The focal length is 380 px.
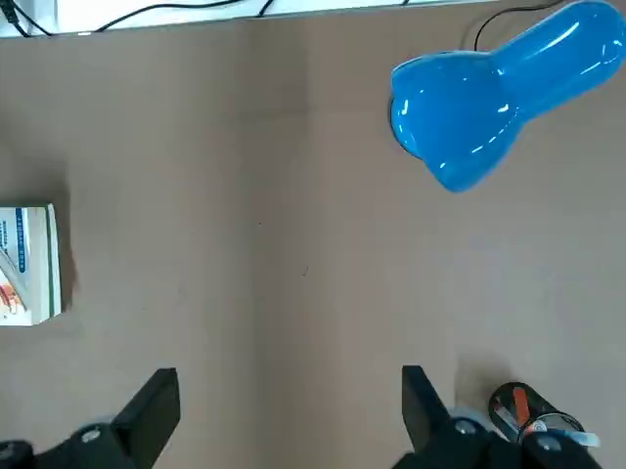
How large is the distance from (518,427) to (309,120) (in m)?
0.516

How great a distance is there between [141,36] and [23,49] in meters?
0.176

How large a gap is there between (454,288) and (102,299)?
53.9cm

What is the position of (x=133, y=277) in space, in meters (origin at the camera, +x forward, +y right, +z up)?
(0.578, -0.277, -0.063)

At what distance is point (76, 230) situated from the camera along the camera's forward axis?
57.5 centimetres

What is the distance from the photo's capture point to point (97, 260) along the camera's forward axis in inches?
22.71

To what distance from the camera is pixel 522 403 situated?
534 mm

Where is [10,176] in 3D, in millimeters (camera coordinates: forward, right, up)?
(571, -462, 91)

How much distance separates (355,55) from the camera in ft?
1.816

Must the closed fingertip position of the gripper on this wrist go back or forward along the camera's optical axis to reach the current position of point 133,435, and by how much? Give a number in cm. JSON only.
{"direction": "back", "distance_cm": 5.0}

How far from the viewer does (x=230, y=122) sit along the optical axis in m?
0.562

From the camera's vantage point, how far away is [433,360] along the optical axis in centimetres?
57.9

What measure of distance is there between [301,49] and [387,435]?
601mm

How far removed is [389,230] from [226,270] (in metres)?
0.254

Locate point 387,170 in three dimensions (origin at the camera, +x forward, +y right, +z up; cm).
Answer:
(56.3, 10.9, 9.8)

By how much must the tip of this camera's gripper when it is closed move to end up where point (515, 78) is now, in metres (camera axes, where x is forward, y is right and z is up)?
(0.084, 0.137, 0.155)

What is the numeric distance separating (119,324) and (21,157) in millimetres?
294

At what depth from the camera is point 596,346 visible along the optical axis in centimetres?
57.4

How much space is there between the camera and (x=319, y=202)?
0.567 meters

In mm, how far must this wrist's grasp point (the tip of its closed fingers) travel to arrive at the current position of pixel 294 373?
455

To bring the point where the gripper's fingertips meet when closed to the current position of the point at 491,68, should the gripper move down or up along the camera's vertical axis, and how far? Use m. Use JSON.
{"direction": "up", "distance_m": 0.163}

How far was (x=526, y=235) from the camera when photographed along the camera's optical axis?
566 mm
